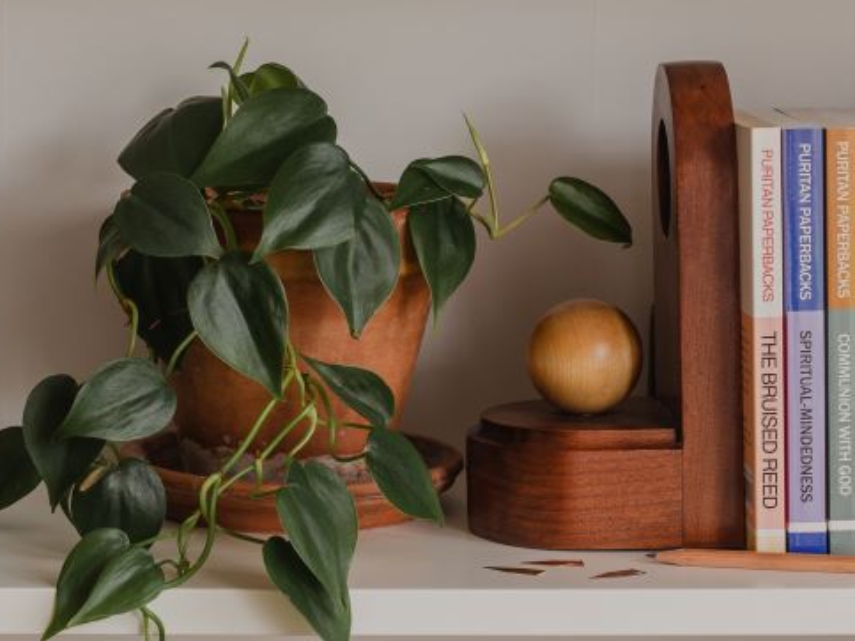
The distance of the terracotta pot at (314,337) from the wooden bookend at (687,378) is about 0.152 m.
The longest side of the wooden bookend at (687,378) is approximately 0.201 m.
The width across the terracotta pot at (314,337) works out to 0.117 m.
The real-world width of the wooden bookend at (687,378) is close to 0.098 m.
